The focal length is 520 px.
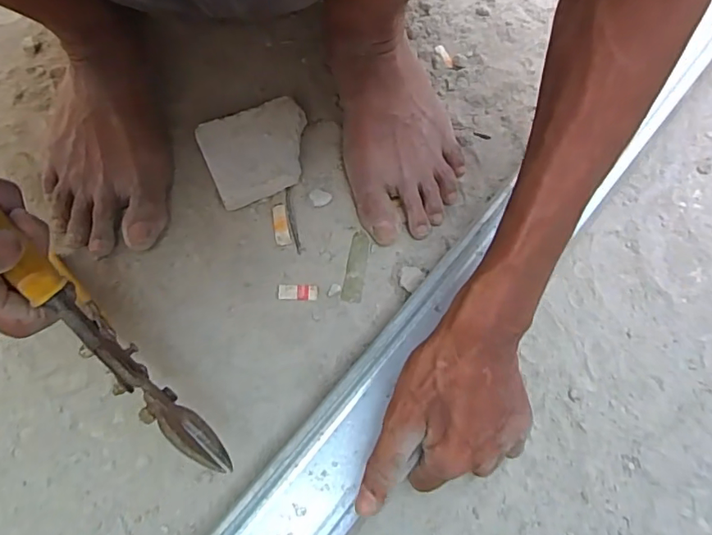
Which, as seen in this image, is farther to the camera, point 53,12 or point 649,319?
point 649,319

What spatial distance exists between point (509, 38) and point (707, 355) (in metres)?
0.326

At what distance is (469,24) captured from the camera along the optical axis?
493mm

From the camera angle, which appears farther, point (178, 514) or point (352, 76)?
point (352, 76)

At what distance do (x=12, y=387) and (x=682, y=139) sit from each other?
0.590 m

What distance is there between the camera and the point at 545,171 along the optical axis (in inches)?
11.23

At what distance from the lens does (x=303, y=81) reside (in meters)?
0.467

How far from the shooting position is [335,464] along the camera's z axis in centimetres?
36.6

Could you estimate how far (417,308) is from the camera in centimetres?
40.5

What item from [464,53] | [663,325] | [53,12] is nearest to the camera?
[53,12]

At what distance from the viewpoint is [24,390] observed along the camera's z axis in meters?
0.382

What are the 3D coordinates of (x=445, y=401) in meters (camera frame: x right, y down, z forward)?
(0.054, 0.080, 0.310)

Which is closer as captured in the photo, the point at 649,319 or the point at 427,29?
the point at 649,319

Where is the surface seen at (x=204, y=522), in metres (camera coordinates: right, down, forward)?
(-0.105, 0.177, 0.360)

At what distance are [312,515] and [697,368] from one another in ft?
1.030

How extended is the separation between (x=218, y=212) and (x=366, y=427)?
0.210 metres

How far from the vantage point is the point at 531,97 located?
473mm

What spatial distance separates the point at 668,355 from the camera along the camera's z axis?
40.6 cm

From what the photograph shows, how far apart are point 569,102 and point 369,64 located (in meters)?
0.172

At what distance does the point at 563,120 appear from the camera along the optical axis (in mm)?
280

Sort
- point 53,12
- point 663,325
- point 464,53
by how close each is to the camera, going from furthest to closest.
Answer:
point 464,53 > point 663,325 > point 53,12

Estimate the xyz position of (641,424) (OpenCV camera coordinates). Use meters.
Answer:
(0.215, 0.118, 0.389)

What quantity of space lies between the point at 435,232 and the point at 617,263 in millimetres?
153
